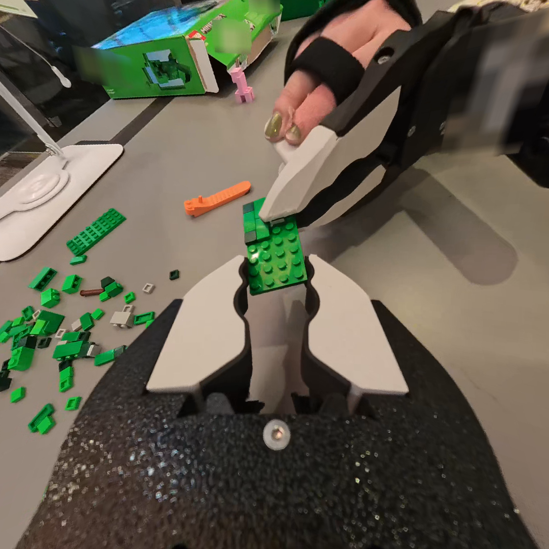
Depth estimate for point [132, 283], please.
8.4 in
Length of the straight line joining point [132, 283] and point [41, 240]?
6.9 in
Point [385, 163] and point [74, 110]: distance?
127.6 in
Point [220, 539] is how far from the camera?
1.5 in
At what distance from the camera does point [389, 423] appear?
2.2 in
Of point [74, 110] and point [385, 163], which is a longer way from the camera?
point [74, 110]
